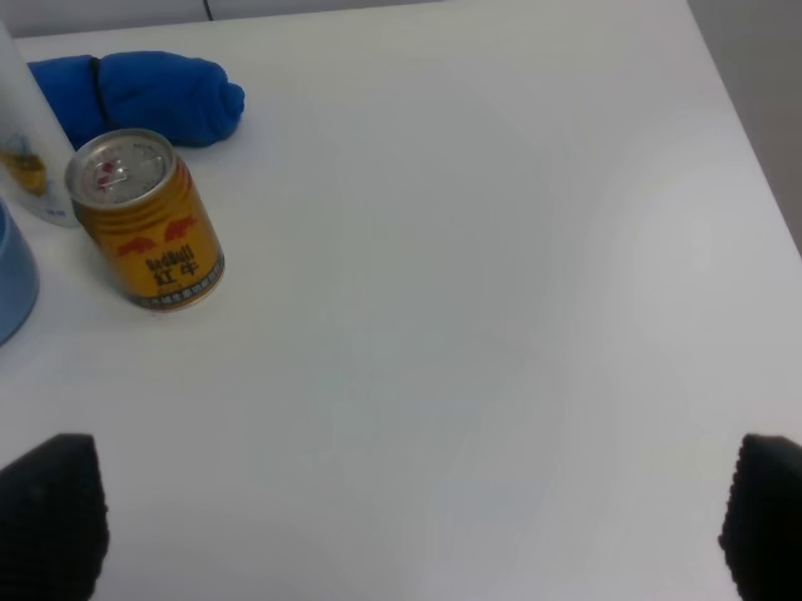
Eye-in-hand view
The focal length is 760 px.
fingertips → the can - 0.333 m
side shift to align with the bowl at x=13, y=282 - 0.221 m left
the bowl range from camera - 0.451 m
